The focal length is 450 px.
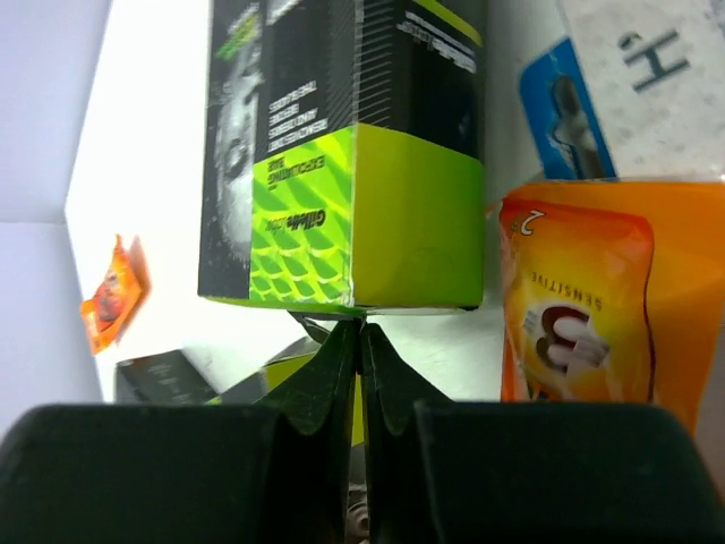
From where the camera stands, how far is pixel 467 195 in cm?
12.2

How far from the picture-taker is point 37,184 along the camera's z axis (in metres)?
0.682

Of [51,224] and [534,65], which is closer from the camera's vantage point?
[534,65]

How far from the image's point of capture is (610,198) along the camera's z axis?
0.097 m

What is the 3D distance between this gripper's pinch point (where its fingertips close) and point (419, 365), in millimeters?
56

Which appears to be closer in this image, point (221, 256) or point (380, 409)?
point (380, 409)

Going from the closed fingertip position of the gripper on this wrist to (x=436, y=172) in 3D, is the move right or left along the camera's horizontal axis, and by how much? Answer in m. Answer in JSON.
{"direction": "right", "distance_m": 0.023}

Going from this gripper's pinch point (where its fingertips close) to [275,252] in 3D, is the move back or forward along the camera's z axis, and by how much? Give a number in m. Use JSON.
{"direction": "back", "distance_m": 0.023}

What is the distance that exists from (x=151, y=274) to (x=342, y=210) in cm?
40.1

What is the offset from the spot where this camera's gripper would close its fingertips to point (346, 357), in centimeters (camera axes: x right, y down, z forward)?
(-0.1, 0.3, -3.7)

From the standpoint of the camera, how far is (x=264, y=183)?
0.134 meters

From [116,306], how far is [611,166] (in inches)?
20.11

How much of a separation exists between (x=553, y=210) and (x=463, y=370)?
0.283 ft

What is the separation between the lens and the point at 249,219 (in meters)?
0.139

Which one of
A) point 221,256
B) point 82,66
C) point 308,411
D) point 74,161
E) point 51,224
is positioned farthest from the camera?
point 51,224

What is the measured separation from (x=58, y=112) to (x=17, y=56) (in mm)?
92

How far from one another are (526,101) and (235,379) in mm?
273

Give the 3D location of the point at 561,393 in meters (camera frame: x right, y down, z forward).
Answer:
(0.051, 0.031, 0.112)

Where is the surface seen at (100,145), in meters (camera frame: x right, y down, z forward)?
(-0.332, -0.159, 0.564)

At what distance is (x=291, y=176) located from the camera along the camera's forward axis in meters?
0.123

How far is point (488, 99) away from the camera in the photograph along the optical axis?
0.519 feet

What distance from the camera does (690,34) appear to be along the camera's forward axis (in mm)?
88

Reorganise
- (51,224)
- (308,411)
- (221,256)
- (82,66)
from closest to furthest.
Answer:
1. (308,411)
2. (221,256)
3. (82,66)
4. (51,224)

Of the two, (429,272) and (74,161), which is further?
(74,161)

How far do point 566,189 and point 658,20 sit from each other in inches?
1.49

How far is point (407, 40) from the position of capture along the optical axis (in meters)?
0.112

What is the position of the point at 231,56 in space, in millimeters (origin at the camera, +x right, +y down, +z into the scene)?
(-46, -76, 157)
